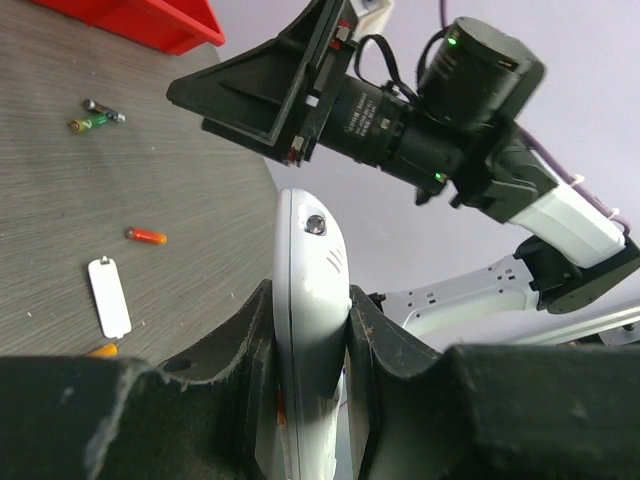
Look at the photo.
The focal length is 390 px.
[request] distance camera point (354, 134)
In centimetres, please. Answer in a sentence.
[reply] The camera is 28.7 cm from point (354, 134).
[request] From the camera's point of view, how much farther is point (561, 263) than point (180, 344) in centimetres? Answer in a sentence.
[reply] Point (561, 263) sits 10.4 cm further back.
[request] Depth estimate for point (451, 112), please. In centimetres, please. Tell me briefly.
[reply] 26.3 cm, roughly.
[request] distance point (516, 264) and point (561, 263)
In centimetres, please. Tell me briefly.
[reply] Somewhere around 5.0 cm.
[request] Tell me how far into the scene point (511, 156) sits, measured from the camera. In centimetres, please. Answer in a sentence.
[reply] It's 29.6 cm away.
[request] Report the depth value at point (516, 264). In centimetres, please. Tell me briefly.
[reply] Roughly 49.8 cm.
